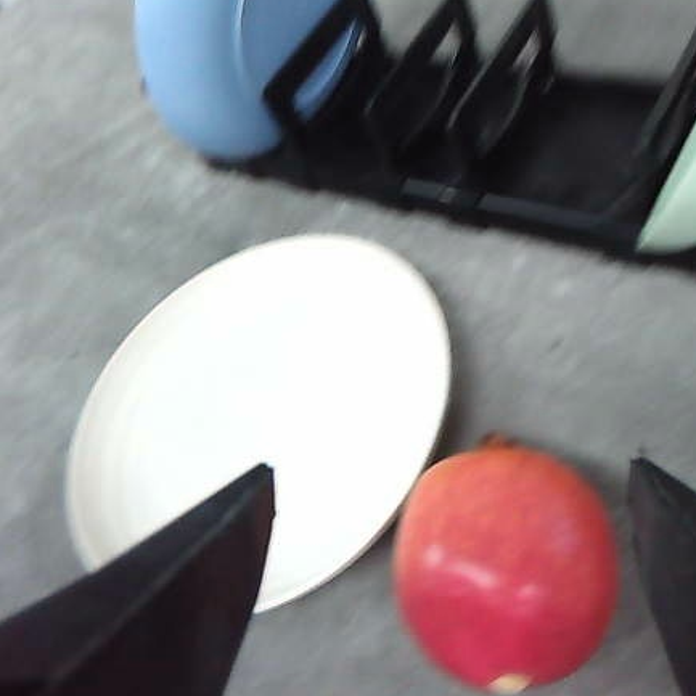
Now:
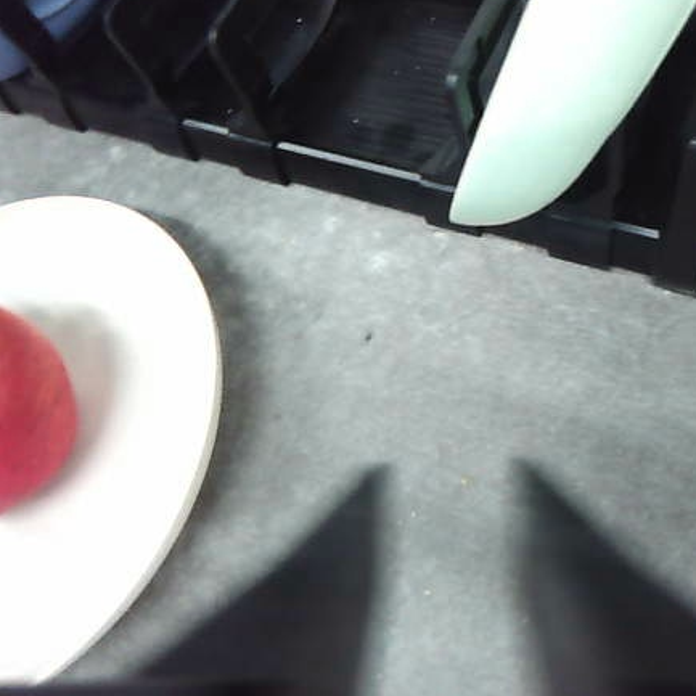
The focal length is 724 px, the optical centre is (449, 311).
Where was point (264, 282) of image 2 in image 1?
[466, 304]
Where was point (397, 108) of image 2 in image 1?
[573, 172]
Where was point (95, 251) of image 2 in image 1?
[337, 277]
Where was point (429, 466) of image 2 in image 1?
[613, 440]
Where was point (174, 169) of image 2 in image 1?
[392, 219]
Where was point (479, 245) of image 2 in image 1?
[648, 273]
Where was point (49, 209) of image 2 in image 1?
[303, 246]
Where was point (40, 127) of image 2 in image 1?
[281, 189]
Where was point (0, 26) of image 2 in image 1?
[277, 111]
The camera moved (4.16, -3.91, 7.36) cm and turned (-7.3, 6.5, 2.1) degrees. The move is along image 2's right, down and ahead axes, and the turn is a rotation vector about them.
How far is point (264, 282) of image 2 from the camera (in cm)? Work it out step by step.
In image 1: (466, 304)
Lens distortion: small
With the camera's turn undone = (466, 304) rotated by (7.3, -6.5, -2.1) degrees = (381, 212)
Parallax in x = 381 − 264 = 117 px
Pixels from centre = 381 − 449 = -68 px
Depth = (focal length × move right − pixels from centre × move ahead) / parallax = (724 × 4.16 − (-68) × 7.36) / 117 = (3011.84 − (-500.48)) / 117 = 3512.32 / 117 = 30.0 cm
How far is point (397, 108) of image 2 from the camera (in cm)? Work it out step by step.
In image 1: (573, 172)
Lens distortion: small
With the camera's turn undone = (573, 172) rotated by (7.3, -6.5, -2.1) degrees = (485, 73)
Parallax in x = 485 − 397 = 88 px
Pixels from centre = 485 − 449 = 36 px
Depth = (focal length × move right − pixels from centre × move ahead) / parallax = (724 × 4.16 − 36 × 7.36) / 88 = (3011.84 − 264.96) / 88 = 2746.88 / 88 = 31.2 cm
